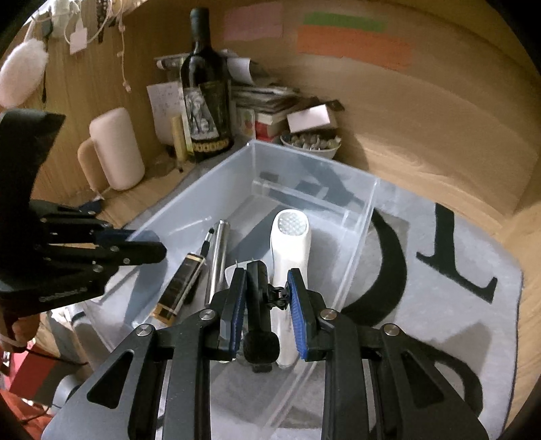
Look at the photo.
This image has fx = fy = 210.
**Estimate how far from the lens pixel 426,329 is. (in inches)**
5.8

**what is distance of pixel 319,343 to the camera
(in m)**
0.066

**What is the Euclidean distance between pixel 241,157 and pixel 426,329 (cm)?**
28.8

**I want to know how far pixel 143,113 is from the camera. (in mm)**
344

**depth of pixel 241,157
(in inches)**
9.4

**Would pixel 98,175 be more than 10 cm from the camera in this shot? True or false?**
true

